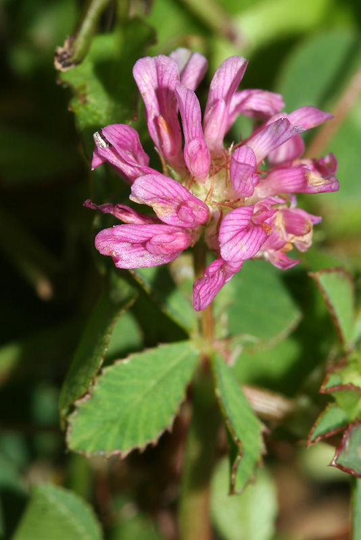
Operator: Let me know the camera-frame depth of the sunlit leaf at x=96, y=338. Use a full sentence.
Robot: The photo places the sunlit leaf at x=96, y=338 at a depth of 7.2 cm.
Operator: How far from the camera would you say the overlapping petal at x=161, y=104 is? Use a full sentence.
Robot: In this image, the depth of the overlapping petal at x=161, y=104 is roughly 6.8 cm.
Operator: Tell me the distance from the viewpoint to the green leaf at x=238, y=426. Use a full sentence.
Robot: Seen from the camera, the green leaf at x=238, y=426 lies at a depth of 7.4 cm.
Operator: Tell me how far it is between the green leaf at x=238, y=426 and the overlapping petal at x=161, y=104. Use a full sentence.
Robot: The overlapping petal at x=161, y=104 lies at a distance from the green leaf at x=238, y=426 of about 2.7 cm.
